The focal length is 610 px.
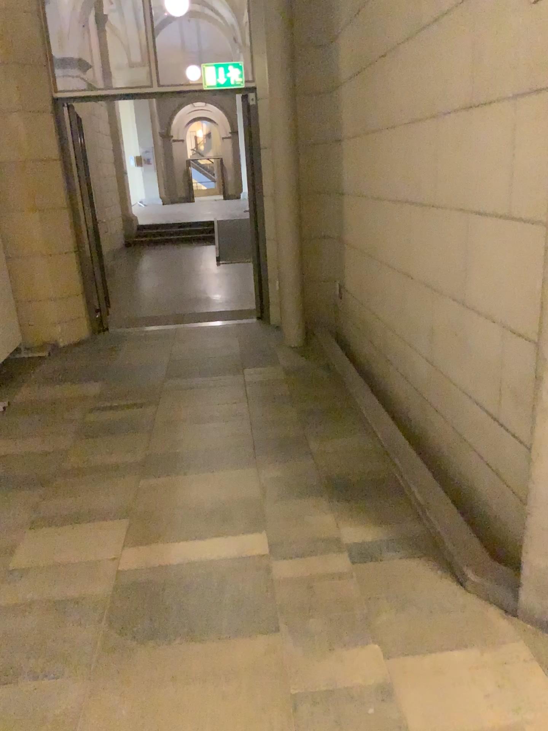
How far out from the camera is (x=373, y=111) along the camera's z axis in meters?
3.71

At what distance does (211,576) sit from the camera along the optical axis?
7.54 ft

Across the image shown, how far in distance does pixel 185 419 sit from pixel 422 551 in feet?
6.00

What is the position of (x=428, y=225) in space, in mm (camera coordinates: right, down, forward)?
(775, -658, 3025)

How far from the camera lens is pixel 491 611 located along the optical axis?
2.02 m

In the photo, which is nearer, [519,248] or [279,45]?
[519,248]

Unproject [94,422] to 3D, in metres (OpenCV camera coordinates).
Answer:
(-1.11, 0.41, 3.78)

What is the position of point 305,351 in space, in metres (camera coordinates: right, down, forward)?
(0.27, -0.05, 4.96)

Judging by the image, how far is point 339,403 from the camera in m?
3.93

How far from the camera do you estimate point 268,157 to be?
15.7ft

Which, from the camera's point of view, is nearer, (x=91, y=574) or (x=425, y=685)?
(x=425, y=685)

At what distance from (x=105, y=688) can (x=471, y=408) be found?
1.78 m

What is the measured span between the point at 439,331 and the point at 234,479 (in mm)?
1253

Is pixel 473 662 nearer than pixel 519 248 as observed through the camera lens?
Yes

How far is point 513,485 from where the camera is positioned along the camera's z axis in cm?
231

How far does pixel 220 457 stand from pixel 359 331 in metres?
1.82

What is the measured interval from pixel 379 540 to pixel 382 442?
0.88m

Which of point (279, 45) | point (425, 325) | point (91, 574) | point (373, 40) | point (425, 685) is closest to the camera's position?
point (425, 685)

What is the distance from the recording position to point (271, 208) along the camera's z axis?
491 cm

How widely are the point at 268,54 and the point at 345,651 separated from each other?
420 centimetres

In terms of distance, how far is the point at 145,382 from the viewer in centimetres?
444

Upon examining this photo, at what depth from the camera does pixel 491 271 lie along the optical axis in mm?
2348

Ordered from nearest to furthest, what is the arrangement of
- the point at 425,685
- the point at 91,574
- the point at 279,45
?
1. the point at 425,685
2. the point at 91,574
3. the point at 279,45
